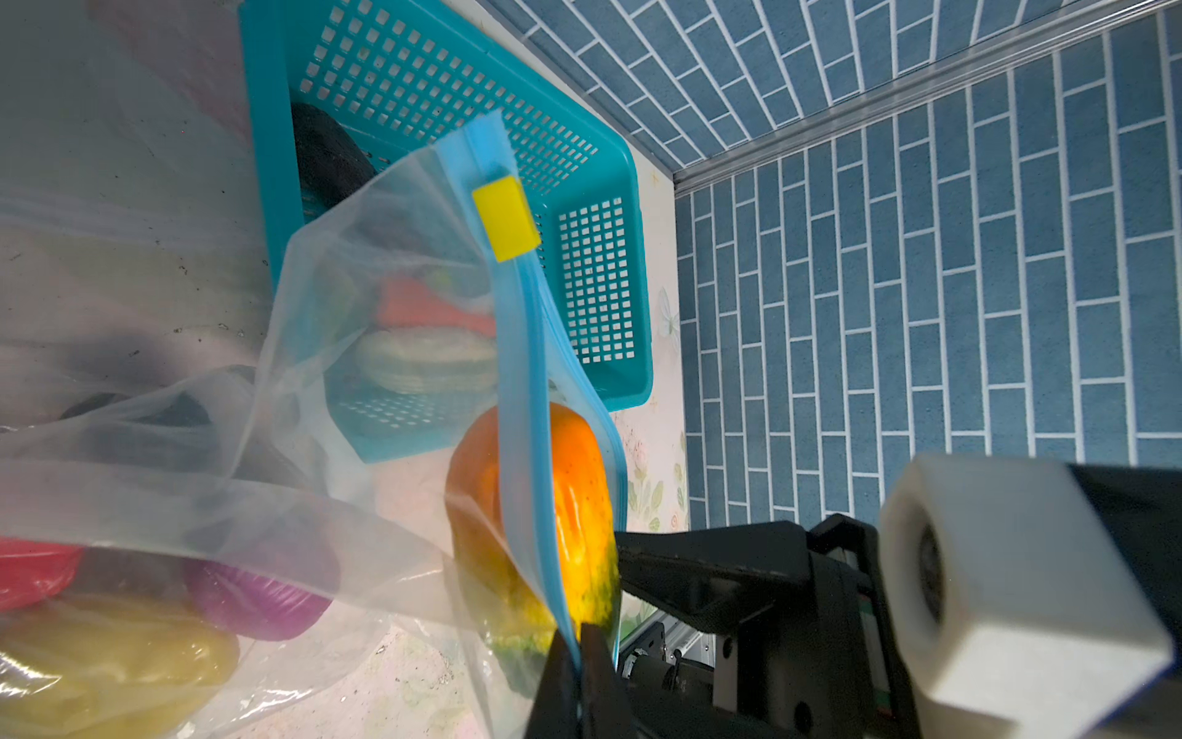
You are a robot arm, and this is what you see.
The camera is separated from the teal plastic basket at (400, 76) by 11in.
